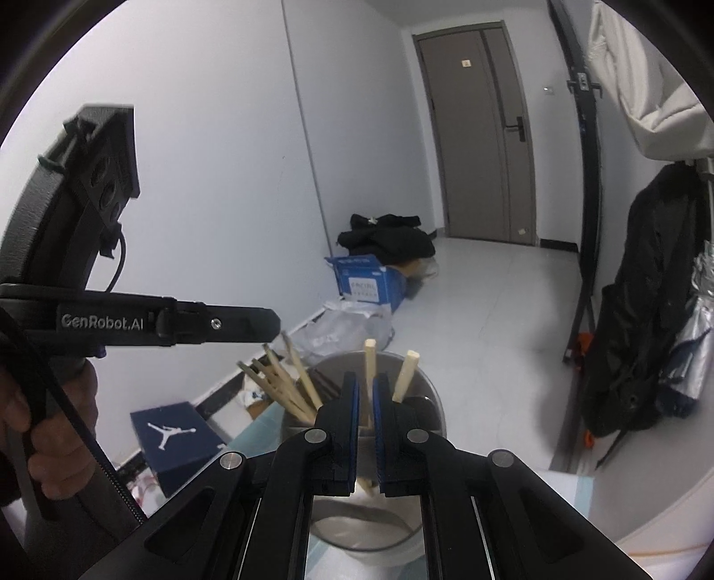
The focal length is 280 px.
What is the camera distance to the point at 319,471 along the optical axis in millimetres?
69

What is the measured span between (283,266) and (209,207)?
1.396ft

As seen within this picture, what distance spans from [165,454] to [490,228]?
8.509ft

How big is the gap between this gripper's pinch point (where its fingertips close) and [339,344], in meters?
0.888

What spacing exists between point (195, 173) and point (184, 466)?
3.034ft

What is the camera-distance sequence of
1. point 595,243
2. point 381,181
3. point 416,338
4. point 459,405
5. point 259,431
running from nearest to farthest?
point 259,431, point 595,243, point 459,405, point 416,338, point 381,181

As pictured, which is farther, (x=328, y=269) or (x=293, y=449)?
(x=328, y=269)

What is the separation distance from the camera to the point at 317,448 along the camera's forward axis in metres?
0.073

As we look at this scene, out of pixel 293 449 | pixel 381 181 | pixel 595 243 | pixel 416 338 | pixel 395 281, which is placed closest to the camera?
pixel 293 449

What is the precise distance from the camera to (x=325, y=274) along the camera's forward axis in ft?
4.505

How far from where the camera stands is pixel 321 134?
3.811 feet

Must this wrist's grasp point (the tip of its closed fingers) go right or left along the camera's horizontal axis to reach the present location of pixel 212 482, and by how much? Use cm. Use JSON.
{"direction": "left", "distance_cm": 4.1}

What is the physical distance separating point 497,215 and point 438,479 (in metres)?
2.466

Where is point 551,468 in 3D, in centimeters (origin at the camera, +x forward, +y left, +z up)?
(52.5, -50.7, -43.2)

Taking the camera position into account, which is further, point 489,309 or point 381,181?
point 381,181

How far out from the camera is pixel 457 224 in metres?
2.359

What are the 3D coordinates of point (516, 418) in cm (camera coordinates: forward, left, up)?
(72.0, -47.3, -34.0)

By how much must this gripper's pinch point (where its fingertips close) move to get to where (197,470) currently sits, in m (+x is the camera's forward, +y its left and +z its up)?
(0.420, 0.456, -0.400)

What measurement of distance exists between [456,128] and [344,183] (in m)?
1.332

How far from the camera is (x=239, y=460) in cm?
6.5

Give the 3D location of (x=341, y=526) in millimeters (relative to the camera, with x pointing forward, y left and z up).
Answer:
(142, 16, -145)

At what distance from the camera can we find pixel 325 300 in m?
1.398

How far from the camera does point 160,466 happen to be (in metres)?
0.479

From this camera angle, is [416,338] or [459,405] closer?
[459,405]

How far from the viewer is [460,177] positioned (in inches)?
82.80

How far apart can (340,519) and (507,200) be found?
7.964 ft

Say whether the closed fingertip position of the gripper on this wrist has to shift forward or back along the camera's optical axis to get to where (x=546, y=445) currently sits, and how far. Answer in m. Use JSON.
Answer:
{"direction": "forward", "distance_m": 0.471}
